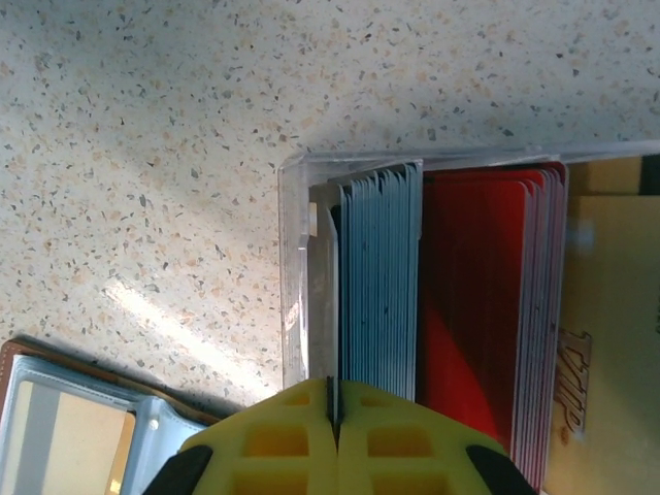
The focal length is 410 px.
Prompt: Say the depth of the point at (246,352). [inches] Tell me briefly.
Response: In camera coordinates, the point at (246,352) has a depth of 7.0 inches.

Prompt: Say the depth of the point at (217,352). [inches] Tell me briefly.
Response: In camera coordinates, the point at (217,352) has a depth of 7.1 inches.

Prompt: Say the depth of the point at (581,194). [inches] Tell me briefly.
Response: In camera coordinates, the point at (581,194) has a depth of 4.0 inches.

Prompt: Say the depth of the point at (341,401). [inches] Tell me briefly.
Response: In camera coordinates, the point at (341,401) has a depth of 3.1 inches.

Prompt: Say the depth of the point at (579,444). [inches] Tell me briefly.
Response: In camera coordinates, the point at (579,444) has a depth of 4.0 inches.

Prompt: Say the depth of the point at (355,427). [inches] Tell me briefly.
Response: In camera coordinates, the point at (355,427) has a depth of 2.7 inches.

